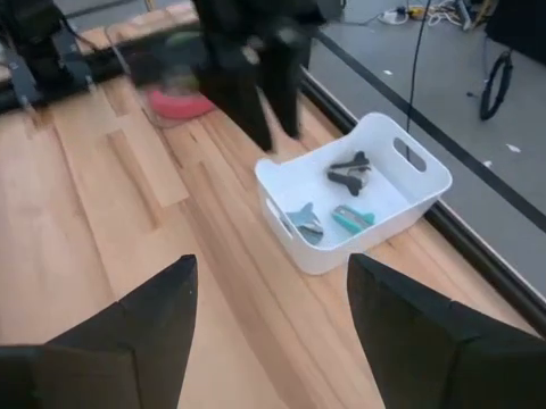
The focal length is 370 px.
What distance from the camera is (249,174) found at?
0.525 meters

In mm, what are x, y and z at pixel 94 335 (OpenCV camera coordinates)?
(-29, 21, 58)

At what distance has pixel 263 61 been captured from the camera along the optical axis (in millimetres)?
294

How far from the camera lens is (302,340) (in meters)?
0.398

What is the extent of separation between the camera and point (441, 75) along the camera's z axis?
207.2cm

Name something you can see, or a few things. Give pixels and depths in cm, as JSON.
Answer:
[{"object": "white bin", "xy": [415, 181], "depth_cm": 48.1}]

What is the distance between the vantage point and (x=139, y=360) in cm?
5.7

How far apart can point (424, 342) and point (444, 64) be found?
239.6 cm

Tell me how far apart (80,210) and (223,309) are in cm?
24.1

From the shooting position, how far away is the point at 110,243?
45.0 cm

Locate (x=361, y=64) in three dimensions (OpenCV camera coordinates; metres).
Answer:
(0.484, -0.781, 2.099)

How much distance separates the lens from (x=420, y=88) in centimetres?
200.9

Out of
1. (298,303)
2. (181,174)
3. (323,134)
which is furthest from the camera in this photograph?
(323,134)

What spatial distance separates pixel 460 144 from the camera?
177.7 cm

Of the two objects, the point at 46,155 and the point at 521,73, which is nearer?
the point at 46,155

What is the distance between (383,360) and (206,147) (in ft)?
1.635

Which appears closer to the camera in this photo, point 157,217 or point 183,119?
point 157,217

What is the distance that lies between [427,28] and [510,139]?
941mm
